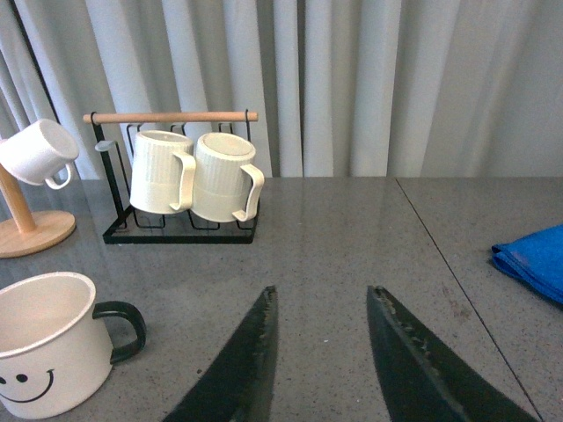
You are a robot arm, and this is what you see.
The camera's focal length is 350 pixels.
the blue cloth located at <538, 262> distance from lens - 42.6 cm
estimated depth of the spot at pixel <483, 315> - 38.4 cm
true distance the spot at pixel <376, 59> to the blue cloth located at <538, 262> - 41.4 cm
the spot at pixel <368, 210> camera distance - 60.2 cm
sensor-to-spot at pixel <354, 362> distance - 33.5 cm
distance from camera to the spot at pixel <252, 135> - 70.3 cm
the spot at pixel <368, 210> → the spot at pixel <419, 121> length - 23.1 cm
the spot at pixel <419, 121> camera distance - 68.8 cm
